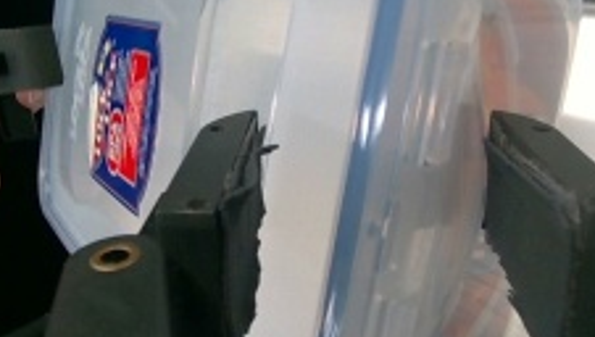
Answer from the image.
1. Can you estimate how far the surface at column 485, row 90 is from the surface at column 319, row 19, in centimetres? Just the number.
3.5
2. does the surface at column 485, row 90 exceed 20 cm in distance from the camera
no
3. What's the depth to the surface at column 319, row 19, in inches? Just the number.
4.0
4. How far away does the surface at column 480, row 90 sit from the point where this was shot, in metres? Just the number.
0.106
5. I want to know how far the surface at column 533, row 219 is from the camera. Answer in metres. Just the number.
0.083
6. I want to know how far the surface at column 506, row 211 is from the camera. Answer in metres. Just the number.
0.092
